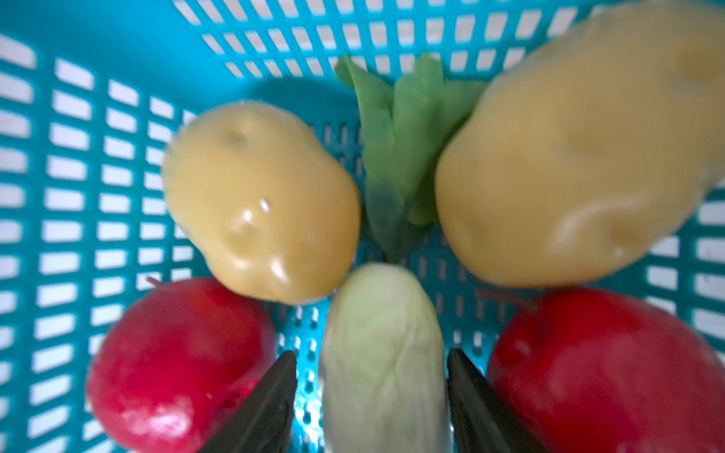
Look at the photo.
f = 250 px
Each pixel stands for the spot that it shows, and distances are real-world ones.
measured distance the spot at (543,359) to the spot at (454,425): 35 mm
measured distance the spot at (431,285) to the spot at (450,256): 16 mm
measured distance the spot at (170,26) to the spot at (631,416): 192 mm
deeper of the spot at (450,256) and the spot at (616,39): The spot at (450,256)
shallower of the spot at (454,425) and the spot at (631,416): The spot at (631,416)
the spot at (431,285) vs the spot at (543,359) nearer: The spot at (543,359)
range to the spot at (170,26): 103 mm
